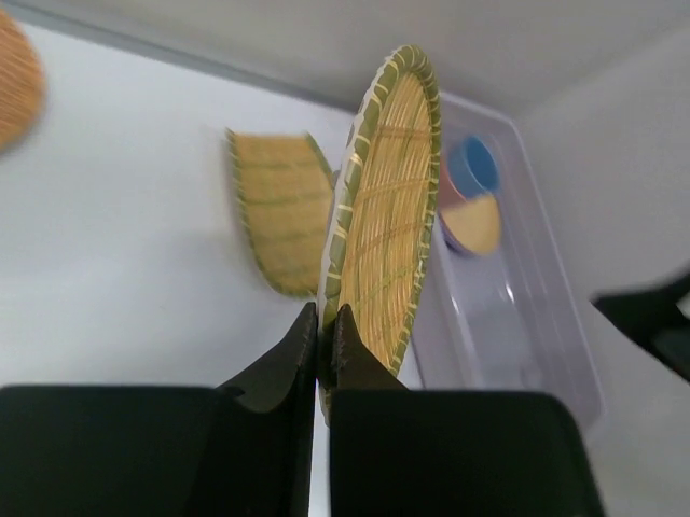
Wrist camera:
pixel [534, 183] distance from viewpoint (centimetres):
82.2
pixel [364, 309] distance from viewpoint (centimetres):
19.3
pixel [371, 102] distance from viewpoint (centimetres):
13.7
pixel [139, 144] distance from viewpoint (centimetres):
43.2
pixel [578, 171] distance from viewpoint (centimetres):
82.1
